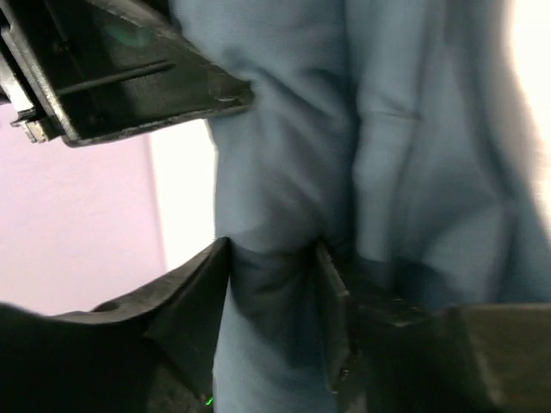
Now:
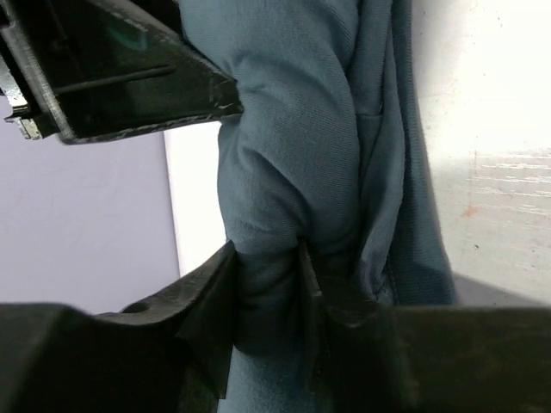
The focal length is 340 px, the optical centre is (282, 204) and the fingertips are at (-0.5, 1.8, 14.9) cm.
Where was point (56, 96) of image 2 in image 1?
[58, 98]
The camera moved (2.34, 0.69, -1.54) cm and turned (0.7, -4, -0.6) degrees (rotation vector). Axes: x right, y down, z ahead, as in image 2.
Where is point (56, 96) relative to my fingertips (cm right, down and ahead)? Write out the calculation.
Same point in image 1: (58, 98)
Lens distortion: small
Without the rotation = (58, 98) rotated by (-0.7, 4, 0.6) degrees = (92, 105)
Parallax in x = 92 − 56 = 36 px
Pixels from centre = 92 − 282 = -190 px
Depth = (focal length × move right − pixels from centre × move ahead) ÷ parallax = (340 × 2.34 − (-190) × (-1.54)) ÷ 36 = (795.6 − 292.6) ÷ 36 = 503 ÷ 36 = 14.0 cm
Right of the camera ≈ -9.5 cm
Down from the camera ≈ -4.5 cm
Offset = (right, down, depth) − fingertips = (-9.5, -4.5, 14.0) − (-0.5, 1.8, 14.9) = (-9.0, -6.3, -0.9) cm
Would the fingertips close on that exact spot? no
